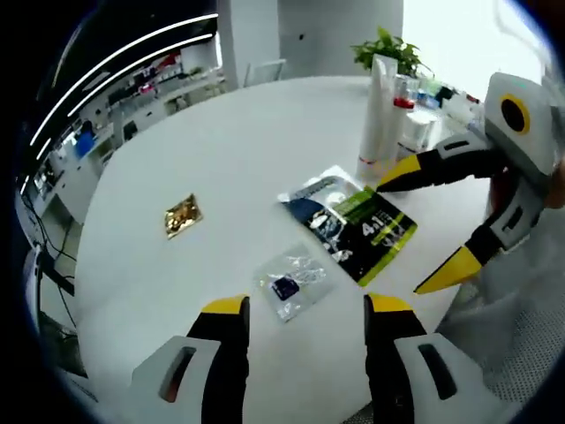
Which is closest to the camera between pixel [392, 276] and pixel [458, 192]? pixel [392, 276]
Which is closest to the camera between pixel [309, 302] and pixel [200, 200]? pixel [309, 302]
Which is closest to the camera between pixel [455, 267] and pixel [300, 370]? pixel [455, 267]
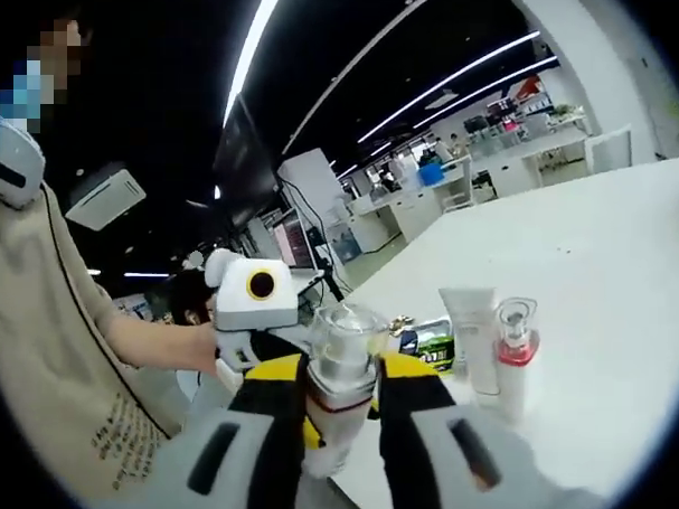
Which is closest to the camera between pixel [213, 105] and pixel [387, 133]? pixel [213, 105]
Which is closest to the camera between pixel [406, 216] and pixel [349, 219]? pixel [406, 216]
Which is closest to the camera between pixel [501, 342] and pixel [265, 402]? pixel [265, 402]
